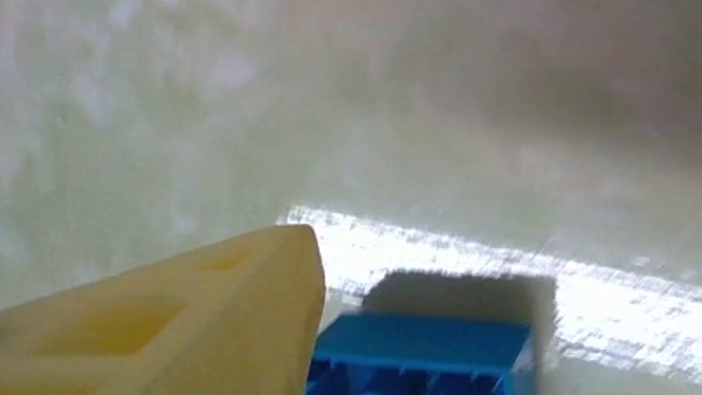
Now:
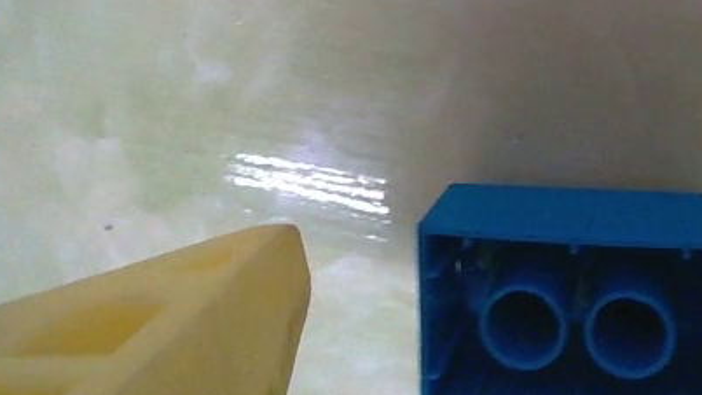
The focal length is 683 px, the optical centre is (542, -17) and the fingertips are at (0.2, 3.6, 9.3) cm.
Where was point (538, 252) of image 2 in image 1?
[387, 370]
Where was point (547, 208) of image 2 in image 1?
[395, 338]
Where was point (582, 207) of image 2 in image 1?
[420, 337]
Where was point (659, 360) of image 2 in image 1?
out of view
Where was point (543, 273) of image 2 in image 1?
[389, 385]
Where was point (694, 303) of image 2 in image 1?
out of view
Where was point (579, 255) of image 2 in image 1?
[405, 376]
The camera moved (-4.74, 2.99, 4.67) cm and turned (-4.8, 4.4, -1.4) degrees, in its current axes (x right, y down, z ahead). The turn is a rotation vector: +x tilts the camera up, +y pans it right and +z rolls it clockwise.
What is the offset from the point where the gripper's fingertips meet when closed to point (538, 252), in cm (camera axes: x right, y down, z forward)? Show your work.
Same point in image 1: (387, 370)
Lens distortion: small
Without the rotation = (387, 370) rotated by (4.8, -4.4, 1.4) degrees = (330, 300)
Parallax in x = 330 - 538 = -208 px
Pixels from centre = 330 - 542 = -212 px
Depth = (focal length * move right - pixels from centre * move ahead) / parallax = (683 * (-4.74) - (-212) * 4.67) / (-208) = (-3237.42 - (-990.04)) / (-208) = -2247.38 / (-208) = 10.8 cm
Right of the camera = (x - centre x) * depth / focal length = (538 - 542) * 10.8 / 683 = -0.1 cm
Down from the camera = (y - centre y) * depth / focal length = (252 - (-17)) * 10.8 / 683 = 4.3 cm
From the fingertips = (right, down, depth) - fingertips = (-0.1, 4.3, 10.8) - (0.2, 3.6, 9.3) = (-0.3, 0.7, 1.5) cm
Between the fingers? maybe
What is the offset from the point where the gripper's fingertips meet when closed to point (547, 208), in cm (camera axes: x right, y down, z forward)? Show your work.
Same point in image 1: (395, 338)
Lens distortion: small
Without the rotation = (395, 338) rotated by (4.8, -4.4, 1.4) degrees = (338, 270)
Parallax in x = 338 - 547 = -209 px
Pixels from centre = 338 - 542 = -204 px
Depth = (focal length * move right - pixels from centre * move ahead) / parallax = (683 * (-4.74) - (-204) * 4.67) / (-209) = (-3237.42 - (-952.68)) / (-209) = -2284.74 / (-209) = 10.9 cm
Right of the camera = (x - centre x) * depth / focal length = (547 - 542) * 10.9 / 683 = 0.1 cm
Down from the camera = (y - centre y) * depth / focal length = (208 - (-17)) * 10.9 / 683 = 3.6 cm
From the fingertips = (right, down, depth) - fingertips = (0.1, 3.6, 10.9) - (0.2, 3.6, 9.3) = (-0.1, 0.0, 1.6) cm
Between the fingers? no
